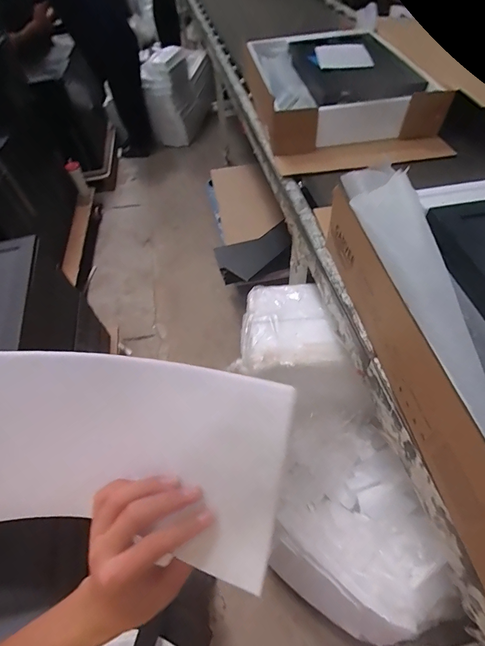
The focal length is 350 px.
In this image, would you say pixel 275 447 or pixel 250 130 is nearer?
pixel 275 447

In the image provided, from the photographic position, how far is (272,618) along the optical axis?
1.19 metres

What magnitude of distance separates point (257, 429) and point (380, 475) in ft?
3.20

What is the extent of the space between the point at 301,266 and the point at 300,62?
1116mm

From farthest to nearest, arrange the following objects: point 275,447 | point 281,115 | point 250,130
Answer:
point 250,130, point 281,115, point 275,447

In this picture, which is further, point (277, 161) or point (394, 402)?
point (277, 161)

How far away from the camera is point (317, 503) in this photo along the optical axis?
3.779 ft

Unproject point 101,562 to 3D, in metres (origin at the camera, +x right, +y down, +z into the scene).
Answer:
(-0.112, 0.190, 0.281)

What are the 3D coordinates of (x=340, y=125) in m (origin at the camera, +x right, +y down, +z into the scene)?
(0.366, -0.736, 1.318)

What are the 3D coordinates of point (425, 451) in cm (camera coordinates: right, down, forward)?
(31.6, 22.3, 61.2)

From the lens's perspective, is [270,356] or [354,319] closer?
[354,319]

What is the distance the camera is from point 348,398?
1.10 metres

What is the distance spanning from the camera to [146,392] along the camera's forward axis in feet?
1.05

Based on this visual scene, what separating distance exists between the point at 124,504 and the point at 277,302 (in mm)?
979

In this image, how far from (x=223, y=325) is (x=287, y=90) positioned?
118.9 cm

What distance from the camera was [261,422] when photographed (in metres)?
0.29

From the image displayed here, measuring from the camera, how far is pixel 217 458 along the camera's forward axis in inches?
12.05

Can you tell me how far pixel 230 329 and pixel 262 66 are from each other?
4.292 ft

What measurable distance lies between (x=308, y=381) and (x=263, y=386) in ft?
2.75

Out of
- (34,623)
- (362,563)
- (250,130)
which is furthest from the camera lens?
(250,130)

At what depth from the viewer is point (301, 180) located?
4.090 ft

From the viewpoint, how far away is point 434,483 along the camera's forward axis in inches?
24.15

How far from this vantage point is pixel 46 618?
32.6 centimetres
